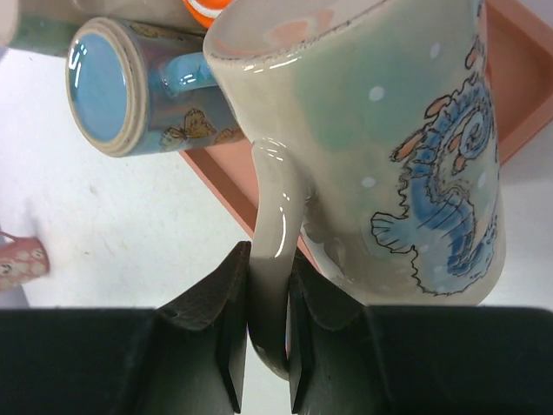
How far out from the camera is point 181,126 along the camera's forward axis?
0.740ft

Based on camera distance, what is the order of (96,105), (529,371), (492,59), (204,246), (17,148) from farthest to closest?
1. (17,148)
2. (204,246)
3. (96,105)
4. (492,59)
5. (529,371)

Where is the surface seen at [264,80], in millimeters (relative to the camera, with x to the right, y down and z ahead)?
(-3, -34, 92)

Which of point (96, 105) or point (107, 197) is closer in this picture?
point (96, 105)

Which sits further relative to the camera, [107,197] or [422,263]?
[107,197]

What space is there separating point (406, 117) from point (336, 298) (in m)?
0.05

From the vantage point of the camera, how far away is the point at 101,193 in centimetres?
49.1

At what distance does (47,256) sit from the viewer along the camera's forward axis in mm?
669

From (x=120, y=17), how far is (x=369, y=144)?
20.8 centimetres

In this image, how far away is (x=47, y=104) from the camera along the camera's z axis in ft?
1.70

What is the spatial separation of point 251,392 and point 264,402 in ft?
0.06

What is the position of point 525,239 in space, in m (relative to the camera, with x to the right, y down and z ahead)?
(0.155, 0.020, 0.212)

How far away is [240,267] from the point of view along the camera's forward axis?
0.358 ft

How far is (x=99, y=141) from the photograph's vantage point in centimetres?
21.9

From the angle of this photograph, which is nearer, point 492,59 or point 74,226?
point 492,59

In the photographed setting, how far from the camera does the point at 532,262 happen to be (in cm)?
21.3

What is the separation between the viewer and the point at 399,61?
88 millimetres

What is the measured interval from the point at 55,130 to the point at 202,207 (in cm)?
32.4

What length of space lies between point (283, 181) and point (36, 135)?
61.6 centimetres

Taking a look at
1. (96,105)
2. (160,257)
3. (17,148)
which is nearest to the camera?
(96,105)

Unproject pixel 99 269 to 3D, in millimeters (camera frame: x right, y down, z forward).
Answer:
(-290, 101, 556)

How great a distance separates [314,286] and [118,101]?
0.17 metres

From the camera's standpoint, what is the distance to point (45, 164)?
1.885 ft
